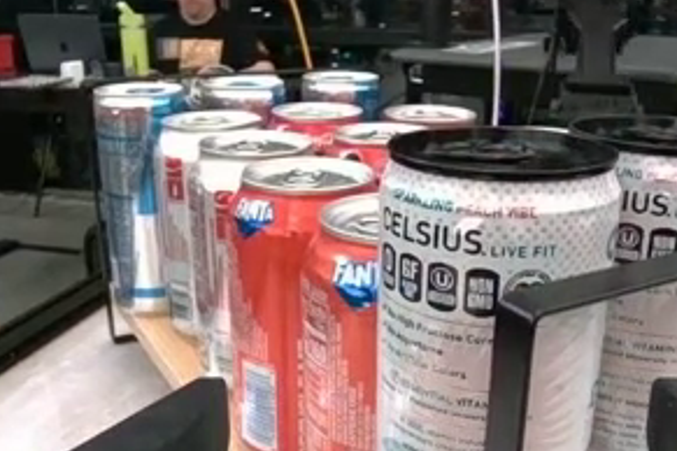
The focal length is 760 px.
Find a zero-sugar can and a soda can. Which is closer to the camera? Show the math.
Zero-sugar can: at (340, 270), depth ≈ 22.9 cm
Soda can: at (289, 187), depth ≈ 28.2 cm
Comparison: 22.9 < 28.2
Closer to the camera: zero-sugar can
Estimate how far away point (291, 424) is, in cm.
30.1
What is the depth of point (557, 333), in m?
0.166
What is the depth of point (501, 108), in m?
1.059
